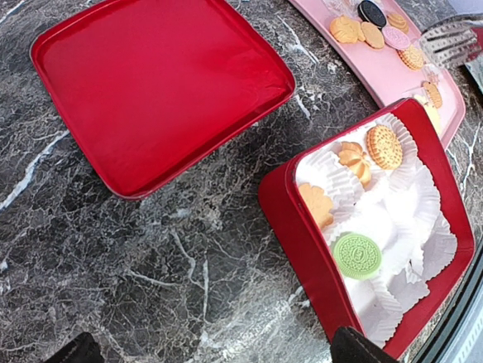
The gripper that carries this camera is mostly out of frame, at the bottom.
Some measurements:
(1) what's the in-plane offset to the pink tray @ [384, 75] from the tool tip's line
Use meters.
Solution: 0.209 meters right and 0.111 meters up
(2) After a 0.4 meters push forward along its pointing axis, is the end effector still shy of the red lid? True or false?
Solution: false
(3) Is the red box @ [302, 239] sitting left or right of the fingertips?
Solution: right
(4) State the lateral offset of the black cookie with respect to the gripper tips. Use meters.
Solution: 0.210 meters right
(5) How far forward is the black cookie, measured from the fingertips along where the gripper points? Use meters.
Solution: 0.299 meters
(6) How far is the red lid displaced sideways from the gripper fingers? Use meters.
Solution: 0.052 meters left
